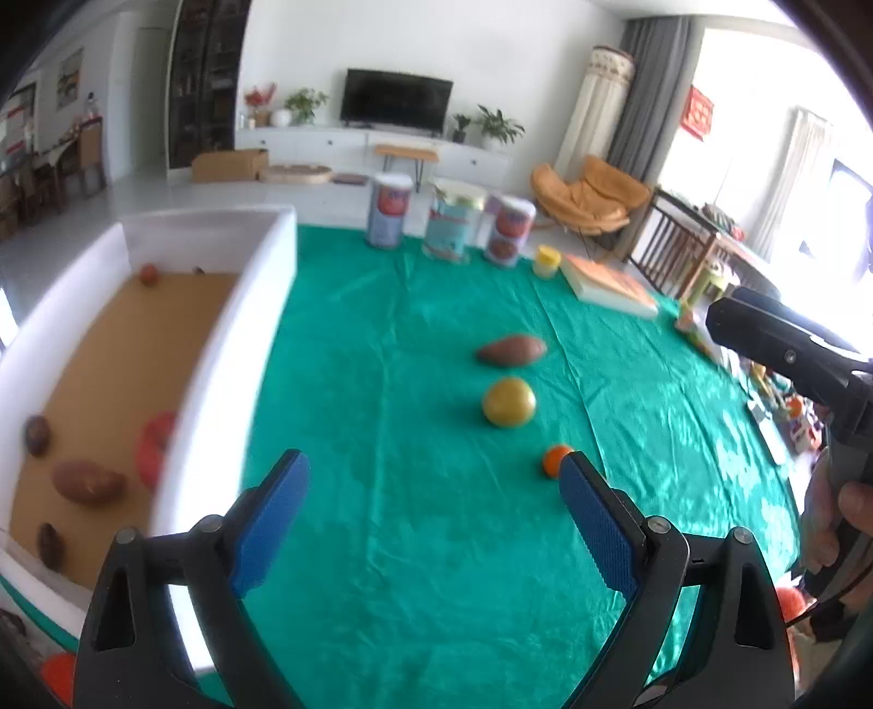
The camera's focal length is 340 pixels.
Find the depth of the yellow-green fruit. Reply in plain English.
Maybe 12.0 in.
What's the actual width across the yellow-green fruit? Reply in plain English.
I'd estimate 2.0 in.
